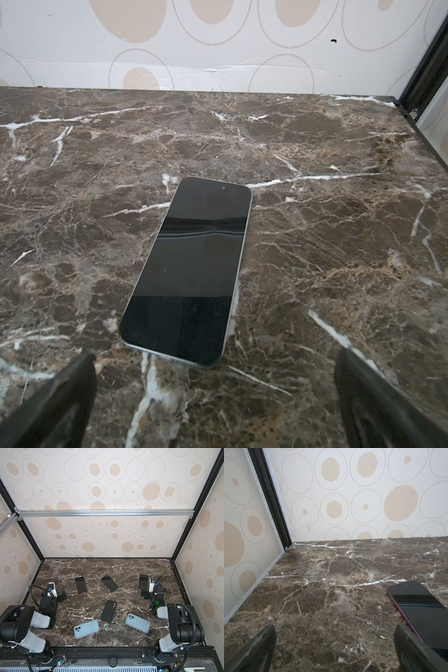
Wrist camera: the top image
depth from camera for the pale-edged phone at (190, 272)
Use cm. 18.8 centimetres
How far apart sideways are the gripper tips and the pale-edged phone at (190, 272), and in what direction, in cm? Left: 1.7 centimetres
